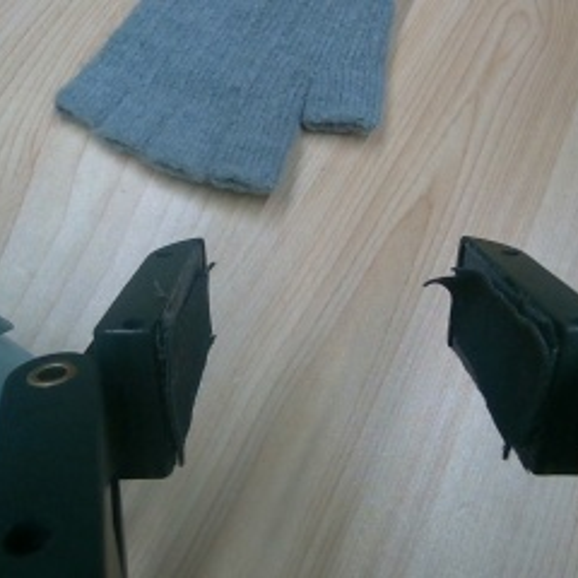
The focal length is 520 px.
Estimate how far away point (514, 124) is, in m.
0.206
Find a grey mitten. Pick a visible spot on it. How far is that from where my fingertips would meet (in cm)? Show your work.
Where the fingertips would meet: at (343, 298), depth ~ 11.2 cm
Grey mitten: at (213, 73), depth ~ 20.1 cm
Forward = object depth - fingertip depth = 20.1 - 11.2 = 8.9 cm
Right of the fingertips ~ -4.2 cm
Down from the fingertips ~ -8.5 cm
Total distance = sqrt(forward**2 + right**2 + down**2) = sqrt(8.9**2 + (-4.2)**2 + (-8.5)**2) = 13.0 cm
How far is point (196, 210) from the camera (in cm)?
18.7
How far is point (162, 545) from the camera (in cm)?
14.9
